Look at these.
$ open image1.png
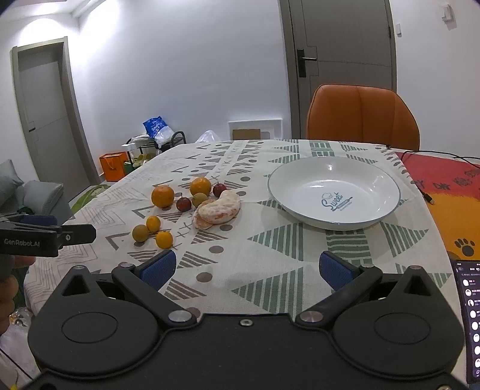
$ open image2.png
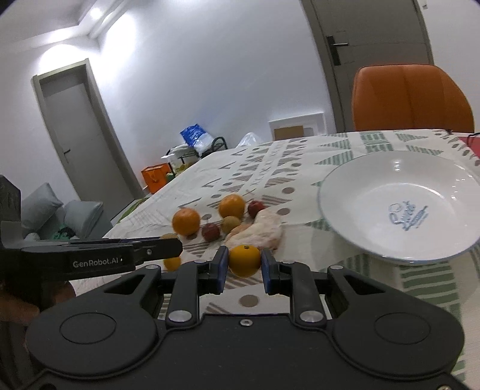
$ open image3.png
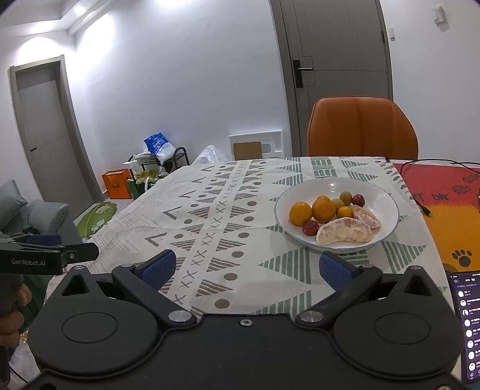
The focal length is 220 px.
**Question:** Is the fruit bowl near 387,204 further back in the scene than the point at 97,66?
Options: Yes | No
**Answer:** No

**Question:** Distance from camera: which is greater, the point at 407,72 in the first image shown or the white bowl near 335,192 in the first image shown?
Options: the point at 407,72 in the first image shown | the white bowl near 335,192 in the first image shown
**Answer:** the point at 407,72 in the first image shown

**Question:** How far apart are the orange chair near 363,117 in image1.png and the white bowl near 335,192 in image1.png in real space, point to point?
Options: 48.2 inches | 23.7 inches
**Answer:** 23.7 inches

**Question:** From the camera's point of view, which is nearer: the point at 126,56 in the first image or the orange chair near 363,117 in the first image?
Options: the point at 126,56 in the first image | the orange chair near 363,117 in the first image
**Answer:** the orange chair near 363,117 in the first image

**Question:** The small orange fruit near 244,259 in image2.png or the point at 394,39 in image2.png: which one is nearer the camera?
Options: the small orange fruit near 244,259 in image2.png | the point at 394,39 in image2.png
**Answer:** the small orange fruit near 244,259 in image2.png

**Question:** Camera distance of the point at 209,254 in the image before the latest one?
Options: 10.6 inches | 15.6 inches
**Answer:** 10.6 inches

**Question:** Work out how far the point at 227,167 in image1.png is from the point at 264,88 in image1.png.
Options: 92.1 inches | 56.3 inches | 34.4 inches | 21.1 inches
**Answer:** 56.3 inches

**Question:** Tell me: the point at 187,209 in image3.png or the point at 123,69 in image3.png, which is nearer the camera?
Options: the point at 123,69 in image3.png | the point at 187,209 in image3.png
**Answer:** the point at 187,209 in image3.png

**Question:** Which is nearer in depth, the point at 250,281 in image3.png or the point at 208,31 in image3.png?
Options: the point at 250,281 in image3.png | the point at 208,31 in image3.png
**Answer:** the point at 250,281 in image3.png

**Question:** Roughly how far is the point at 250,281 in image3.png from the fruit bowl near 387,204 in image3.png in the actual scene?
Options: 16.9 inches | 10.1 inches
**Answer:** 10.1 inches

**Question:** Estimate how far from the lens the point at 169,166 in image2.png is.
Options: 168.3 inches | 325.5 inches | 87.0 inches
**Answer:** 87.0 inches

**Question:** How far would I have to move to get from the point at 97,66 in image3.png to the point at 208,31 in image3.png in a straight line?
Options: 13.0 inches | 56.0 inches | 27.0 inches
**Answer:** 56.0 inches

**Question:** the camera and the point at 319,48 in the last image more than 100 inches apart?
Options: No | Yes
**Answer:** No

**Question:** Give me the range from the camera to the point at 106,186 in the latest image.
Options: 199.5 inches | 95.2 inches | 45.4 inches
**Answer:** 95.2 inches

